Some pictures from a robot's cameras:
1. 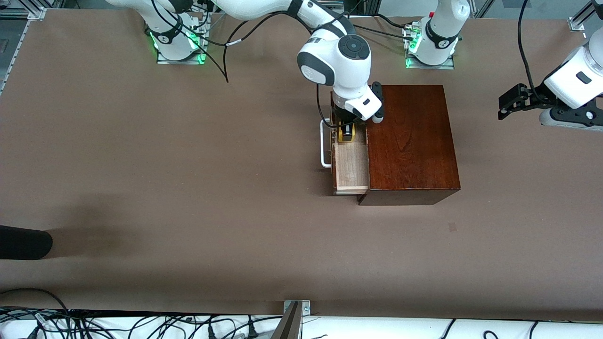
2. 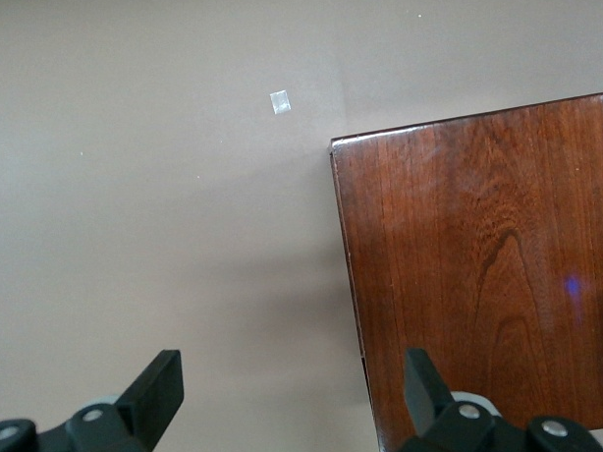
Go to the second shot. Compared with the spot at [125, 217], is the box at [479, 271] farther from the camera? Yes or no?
No

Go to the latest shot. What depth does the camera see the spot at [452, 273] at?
37.4 cm

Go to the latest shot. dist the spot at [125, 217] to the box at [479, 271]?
50.7 cm

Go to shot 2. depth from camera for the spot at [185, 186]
58.4 cm

